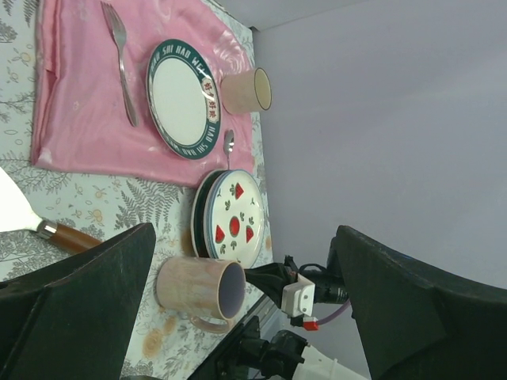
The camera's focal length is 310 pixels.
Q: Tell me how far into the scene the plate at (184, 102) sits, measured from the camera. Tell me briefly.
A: Depth: 54.3 centimeters.
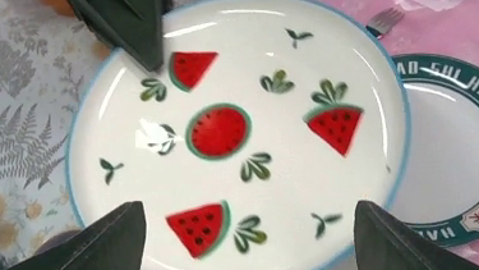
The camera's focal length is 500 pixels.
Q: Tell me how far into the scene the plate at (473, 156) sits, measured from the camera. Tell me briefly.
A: Depth: 45.5 centimeters.
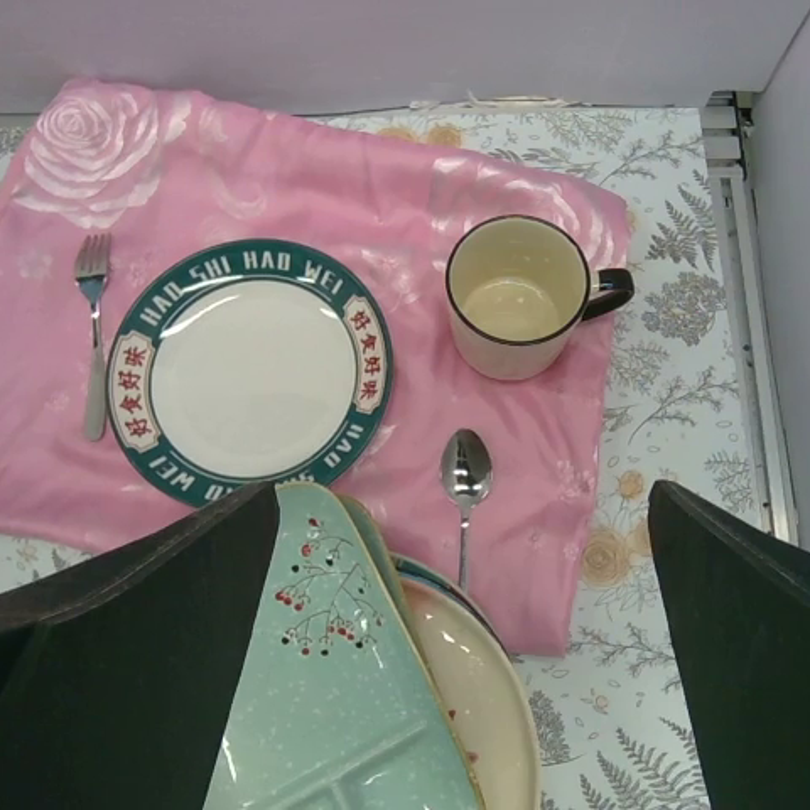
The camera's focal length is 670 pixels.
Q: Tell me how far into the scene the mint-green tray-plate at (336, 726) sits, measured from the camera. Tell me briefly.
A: Depth: 34.6 centimeters.
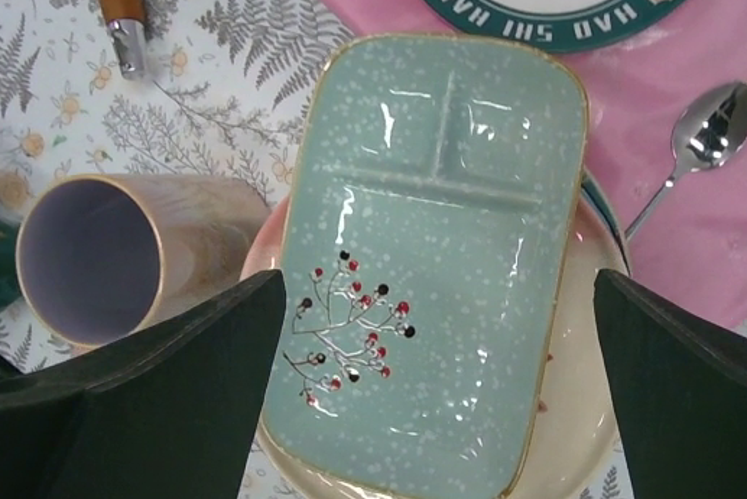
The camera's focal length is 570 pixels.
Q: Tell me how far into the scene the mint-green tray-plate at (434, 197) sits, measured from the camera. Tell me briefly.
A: Depth: 26.8 centimeters.
